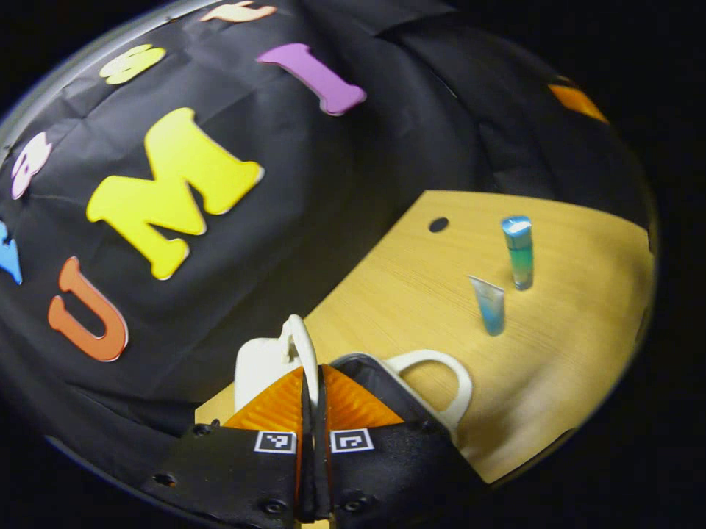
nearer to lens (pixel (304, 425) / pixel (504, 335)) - Pixel (304, 425)
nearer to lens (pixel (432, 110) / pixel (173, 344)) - Pixel (173, 344)
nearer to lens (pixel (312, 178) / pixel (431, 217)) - Pixel (312, 178)
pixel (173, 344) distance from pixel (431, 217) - 81.0 cm
